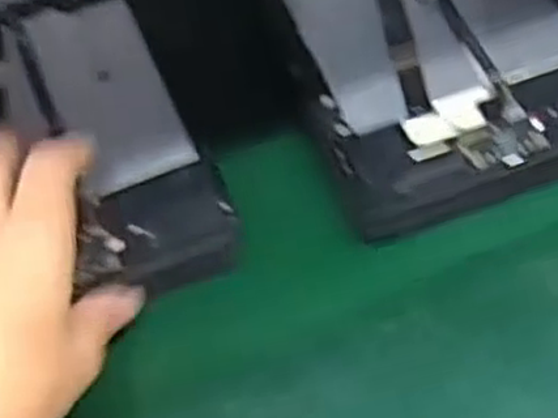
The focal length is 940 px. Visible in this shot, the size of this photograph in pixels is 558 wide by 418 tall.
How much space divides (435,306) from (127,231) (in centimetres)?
14.4

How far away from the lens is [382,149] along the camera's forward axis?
0.448m

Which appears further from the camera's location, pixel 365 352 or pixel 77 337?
pixel 365 352

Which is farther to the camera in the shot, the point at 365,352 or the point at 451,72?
the point at 451,72

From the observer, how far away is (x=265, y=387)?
0.401 metres

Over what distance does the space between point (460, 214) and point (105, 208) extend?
0.166 metres

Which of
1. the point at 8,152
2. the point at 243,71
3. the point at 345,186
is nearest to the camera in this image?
the point at 8,152

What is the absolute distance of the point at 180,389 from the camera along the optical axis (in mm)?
395

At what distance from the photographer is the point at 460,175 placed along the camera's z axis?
435 mm

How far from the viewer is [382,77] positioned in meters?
0.474

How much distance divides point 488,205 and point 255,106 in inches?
5.00

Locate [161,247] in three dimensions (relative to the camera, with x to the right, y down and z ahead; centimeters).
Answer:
(-5.2, 1.8, 43.1)

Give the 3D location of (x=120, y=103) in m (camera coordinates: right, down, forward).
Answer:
(-0.078, -0.053, 0.486)

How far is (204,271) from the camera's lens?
424 mm

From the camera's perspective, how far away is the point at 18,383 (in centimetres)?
32.0

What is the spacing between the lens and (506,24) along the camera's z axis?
0.481m

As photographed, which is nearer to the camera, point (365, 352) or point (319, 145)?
point (365, 352)

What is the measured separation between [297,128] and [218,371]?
12.9cm

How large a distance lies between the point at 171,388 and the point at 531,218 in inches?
7.03

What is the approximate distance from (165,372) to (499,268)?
154 millimetres

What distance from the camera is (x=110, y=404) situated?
1.276 ft

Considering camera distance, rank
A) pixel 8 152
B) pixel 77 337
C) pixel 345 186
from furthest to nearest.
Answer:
1. pixel 345 186
2. pixel 8 152
3. pixel 77 337

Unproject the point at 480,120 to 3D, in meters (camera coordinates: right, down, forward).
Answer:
(0.098, -0.043, 0.451)
